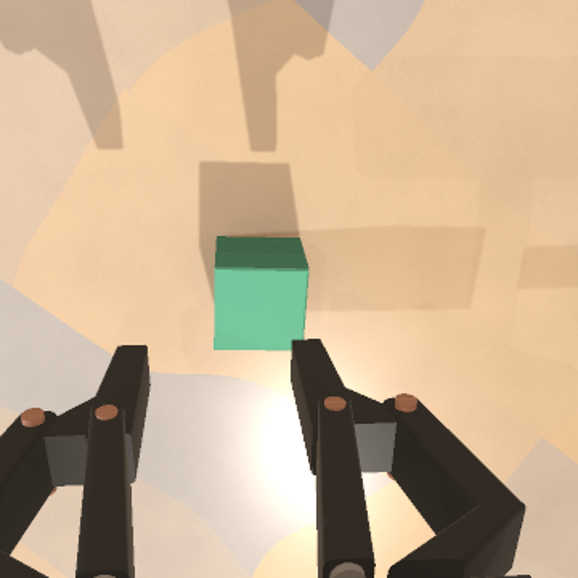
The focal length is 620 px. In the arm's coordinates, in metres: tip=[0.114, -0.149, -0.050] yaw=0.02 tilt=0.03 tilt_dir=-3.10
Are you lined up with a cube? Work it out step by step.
Cube: pixel (259, 293)
Going straight down, the gripper lands at: (221, 316)
Gap right in the picture ≈ 0.011 m
Gap up in the picture ≈ 0.008 m
Picture right, in the arm's axes = (cos(yaw), sin(yaw)) = (cos(0.02), sin(0.02)) = (1.000, 0.020)
Picture up, in the arm's axes = (-sin(yaw), cos(yaw)) = (-0.020, 1.000)
Move = gap right * picture right + gap up * picture up = 0.011 * (1.000, 0.020) + 0.008 * (-0.020, 1.000) = (0.011, 0.008) m
New position = tip + move = (0.114, -0.149) + (0.011, 0.008) = (0.125, -0.141) m
Length of the move = sqrt(0.011^2 + 0.008^2) = 0.014 m
Lined up (within 0.02 m)? 0.014 < 0.02, so yes
